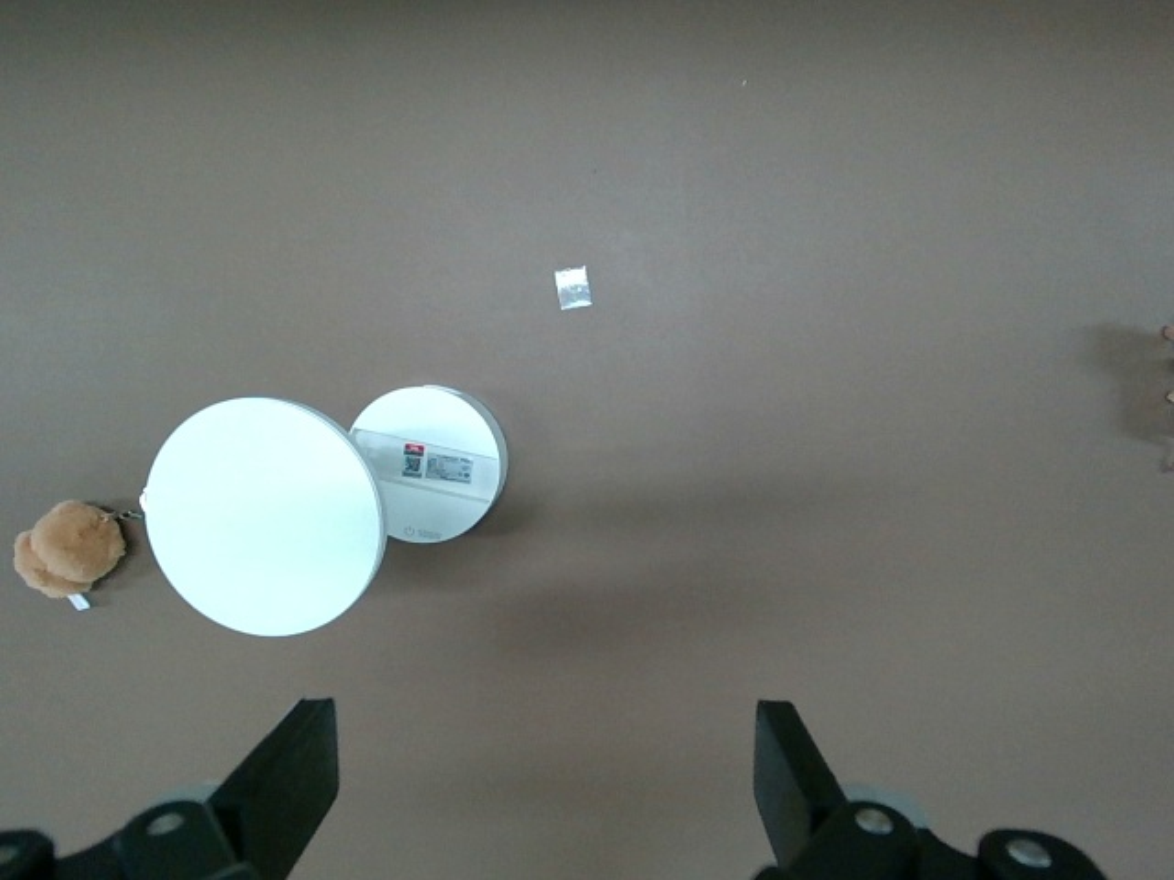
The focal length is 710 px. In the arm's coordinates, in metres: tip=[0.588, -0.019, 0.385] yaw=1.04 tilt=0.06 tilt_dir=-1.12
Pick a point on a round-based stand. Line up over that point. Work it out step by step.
Round-based stand: at (430, 440)
Where the gripper would land: (597, 456)
Error right in the picture ≈ -0.121 m
Error up in the picture ≈ 0.019 m
Picture right, in the arm's axes = (cos(yaw), sin(yaw)) = (cos(1.04), sin(1.04)) = (0.506, 0.862)
Picture up, in the arm's axes = (-sin(yaw), cos(yaw)) = (-0.862, 0.506)
Move = error right × picture right + error up × picture up = -0.121 × (0.506, 0.862) + 0.019 × (-0.862, 0.506) = (-0.078, -0.095) m
New position = tip + move = (0.588, -0.019) + (-0.078, -0.095) = (0.510, -0.114) m
Distance to move = √((-0.078)² + (-0.095)²) = 0.123 m
Lined up to begin with (within 0.02 m)? 0.123 ≥ 0.02, so no
